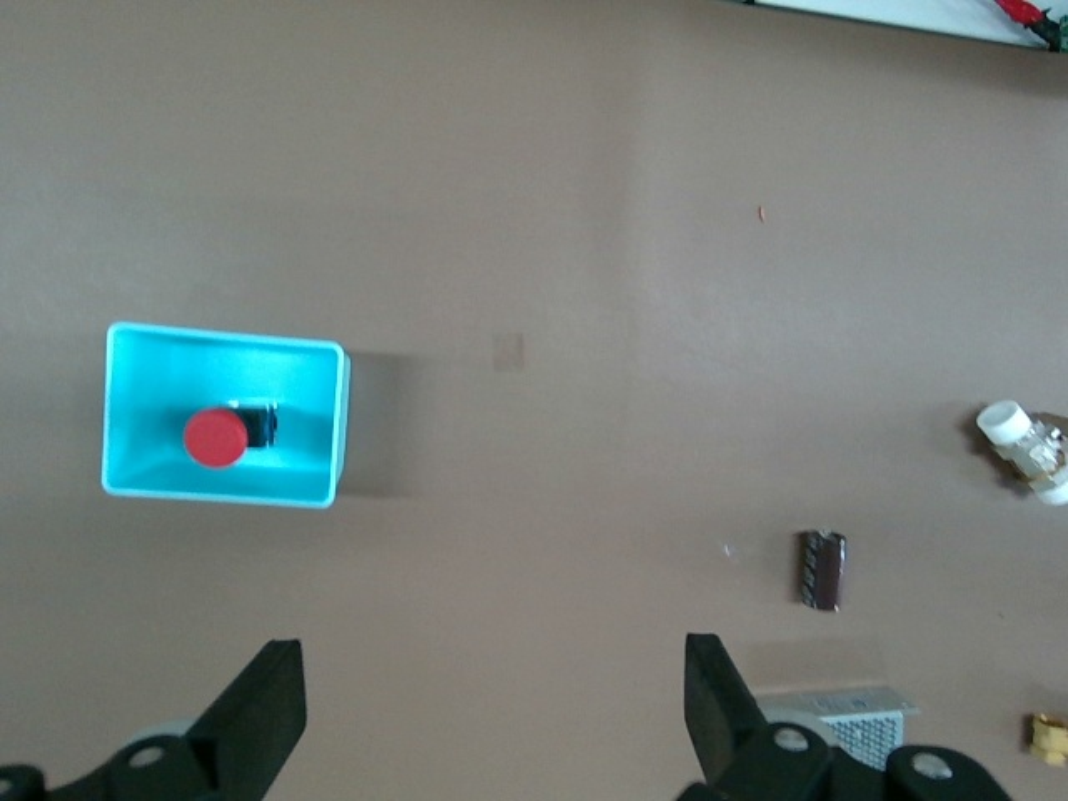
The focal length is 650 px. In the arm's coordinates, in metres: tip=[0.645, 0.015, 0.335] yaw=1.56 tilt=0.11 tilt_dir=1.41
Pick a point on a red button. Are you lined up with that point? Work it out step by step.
Red button: pixel (217, 434)
Spot straight below the gripper: (478, 442)
Gap right in the picture ≈ -0.164 m
Gap up in the picture ≈ 0.023 m
Picture right, in the arm's axes = (cos(yaw), sin(yaw)) = (cos(1.56), sin(1.56)) = (0.011, 1.000)
Picture up, in the arm's axes = (-sin(yaw), cos(yaw)) = (-1.000, 0.011)
Move = gap right × picture right + gap up × picture up = -0.164 × (0.011, 1.000) + 0.023 × (-1.000, 0.011) = (-0.025, -0.164) m
New position = tip + move = (0.645, 0.015) + (-0.025, -0.164) = (0.620, -0.149) m
Distance to move = √((-0.025)² + (-0.164)²) = 0.166 m
Lined up (within 0.02 m)? 0.166 ≥ 0.02, so no
